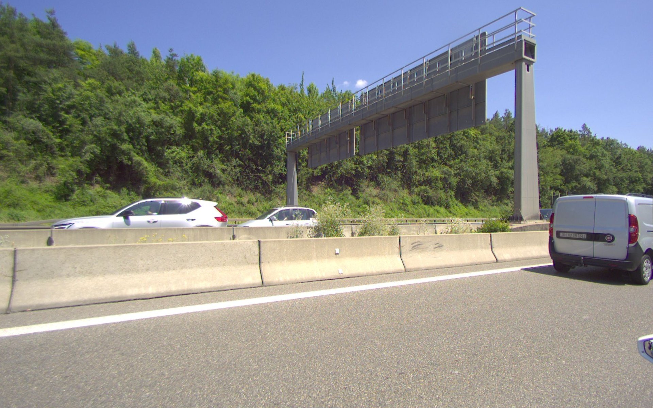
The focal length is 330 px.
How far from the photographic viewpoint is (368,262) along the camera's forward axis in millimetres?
7637

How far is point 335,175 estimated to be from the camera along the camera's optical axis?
4601cm

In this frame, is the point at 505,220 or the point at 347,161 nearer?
the point at 505,220

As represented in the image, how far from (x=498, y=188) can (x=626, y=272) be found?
2052 inches

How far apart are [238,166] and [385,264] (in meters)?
31.1

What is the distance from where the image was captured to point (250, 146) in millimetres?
37675

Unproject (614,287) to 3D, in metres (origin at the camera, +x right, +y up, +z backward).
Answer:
(5.54, -1.52, -6.49)

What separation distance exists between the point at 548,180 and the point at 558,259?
6621cm

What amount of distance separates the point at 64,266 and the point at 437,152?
2029 inches

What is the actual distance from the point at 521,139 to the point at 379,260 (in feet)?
27.6

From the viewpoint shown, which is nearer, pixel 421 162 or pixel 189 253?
pixel 189 253

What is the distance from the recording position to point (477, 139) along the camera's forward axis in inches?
2190

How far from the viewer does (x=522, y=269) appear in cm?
837

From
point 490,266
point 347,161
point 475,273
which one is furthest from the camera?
point 347,161

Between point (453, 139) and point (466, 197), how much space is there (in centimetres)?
887

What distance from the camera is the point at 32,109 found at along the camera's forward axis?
98.4ft

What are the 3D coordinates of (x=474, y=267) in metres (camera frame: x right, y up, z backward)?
(3.70, -1.48, -8.48)

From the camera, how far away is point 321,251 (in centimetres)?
711

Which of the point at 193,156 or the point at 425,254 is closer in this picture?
the point at 425,254

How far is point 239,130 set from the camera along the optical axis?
36881 millimetres

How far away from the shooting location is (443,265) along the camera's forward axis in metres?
8.55

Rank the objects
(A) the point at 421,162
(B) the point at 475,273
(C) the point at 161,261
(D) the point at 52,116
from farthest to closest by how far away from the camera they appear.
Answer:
1. (A) the point at 421,162
2. (D) the point at 52,116
3. (B) the point at 475,273
4. (C) the point at 161,261

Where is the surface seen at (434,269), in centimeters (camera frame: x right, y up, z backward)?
(250, -144, -793)
